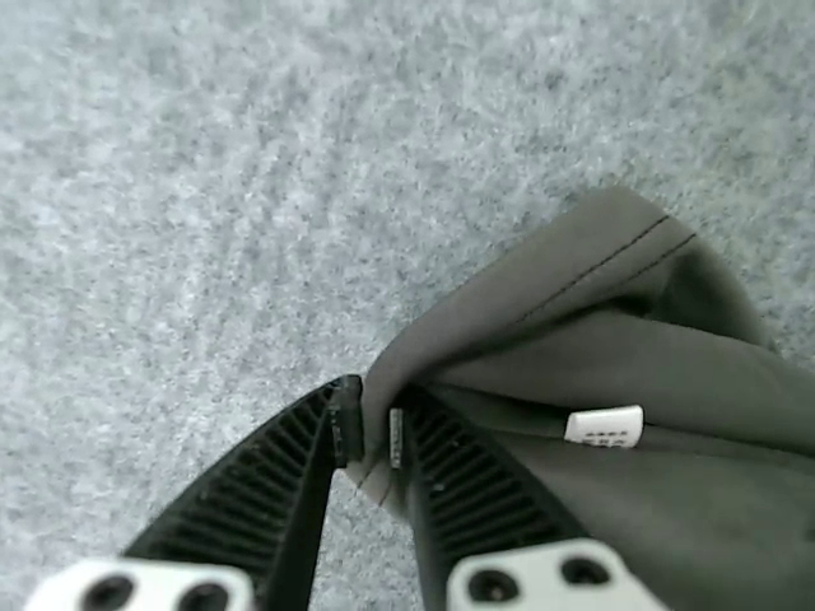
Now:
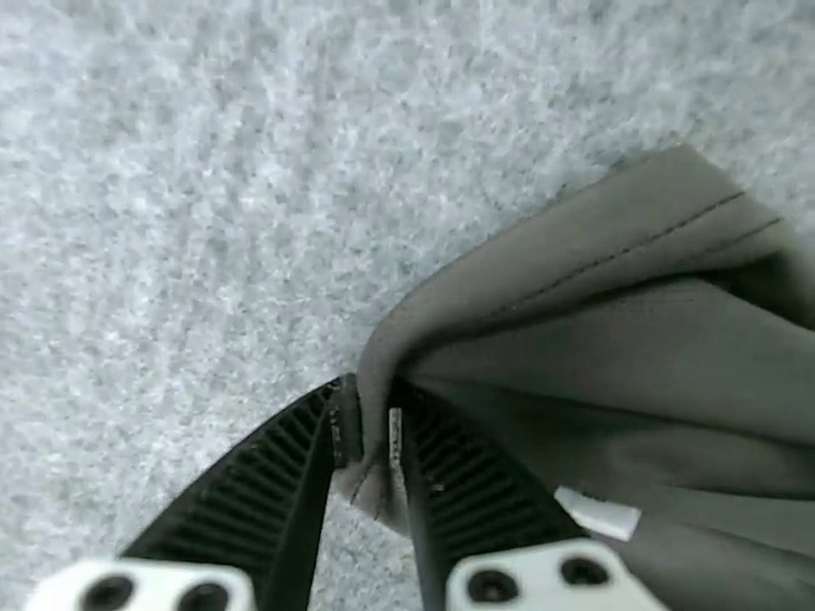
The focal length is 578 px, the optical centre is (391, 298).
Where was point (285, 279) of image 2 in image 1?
[305, 281]
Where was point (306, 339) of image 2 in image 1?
[319, 331]
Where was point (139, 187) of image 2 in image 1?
[193, 206]
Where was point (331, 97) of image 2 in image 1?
[348, 140]
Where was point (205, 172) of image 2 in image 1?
[247, 195]
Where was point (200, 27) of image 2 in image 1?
[249, 85]
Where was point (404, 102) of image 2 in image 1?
[404, 146]
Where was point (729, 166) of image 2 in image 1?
[655, 200]
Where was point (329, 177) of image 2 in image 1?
[344, 201]
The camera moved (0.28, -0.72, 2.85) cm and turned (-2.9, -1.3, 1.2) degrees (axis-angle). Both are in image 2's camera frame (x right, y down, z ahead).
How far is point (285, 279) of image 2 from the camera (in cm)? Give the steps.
Same point in image 1: (305, 281)
Lens distortion: small
Corrected for the turn = (305, 281) rotated by (2.9, 1.3, -1.2) degrees = (318, 253)
Parallax in x = 318 - 285 = 33 px
Pixels from centre = 318 - 391 = -73 px
Depth = (focal length * move right - pixels from centre * move ahead) / parallax = (578 * 0.28 - (-73) * 2.85) / 33 = (161.84 - (-208.05)) / 33 = 369.89 / 33 = 11.2 cm
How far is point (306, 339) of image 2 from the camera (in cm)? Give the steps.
Same point in image 1: (319, 331)
Lens distortion: small
Corrected for the turn = (319, 331) rotated by (2.9, 1.3, -1.2) degrees = (333, 303)
Parallax in y = 303 - 339 = -36 px
Pixels from centre = 303 - 298 = 5 px
Depth = (focal length * move down - pixels from centre * move ahead) / parallax = (578 * (-0.72) - 5 * 2.85) / (-36) = (-416.16 - 14.25) / (-36) = -430.41 / (-36) = 12.0 cm
